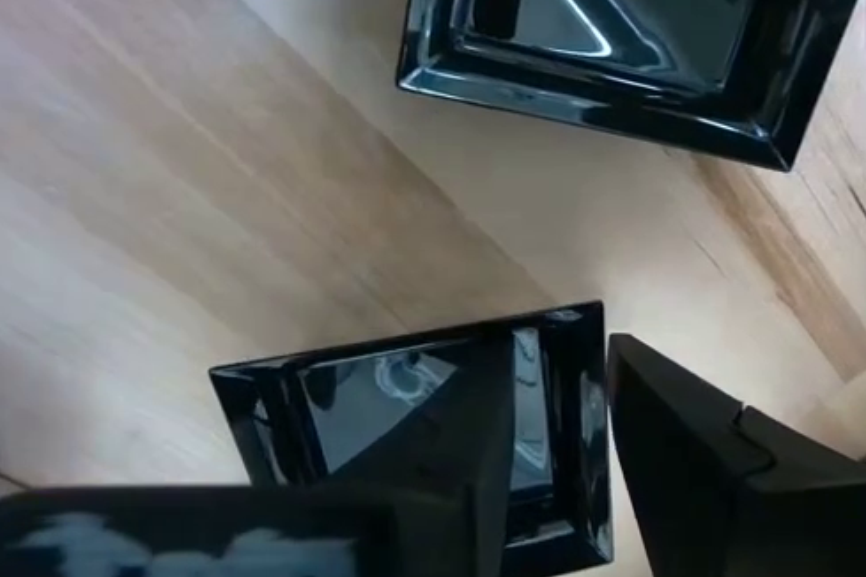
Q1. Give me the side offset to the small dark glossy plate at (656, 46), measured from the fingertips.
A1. right: 0.5 inches

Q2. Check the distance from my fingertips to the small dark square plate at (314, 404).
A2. 1.9 inches

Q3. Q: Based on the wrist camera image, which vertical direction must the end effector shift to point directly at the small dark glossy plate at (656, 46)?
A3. up

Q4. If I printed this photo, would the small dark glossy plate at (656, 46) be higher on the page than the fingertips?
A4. yes

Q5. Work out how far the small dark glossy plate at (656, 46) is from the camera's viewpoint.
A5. 3.7 inches

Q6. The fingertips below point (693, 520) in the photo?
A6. no

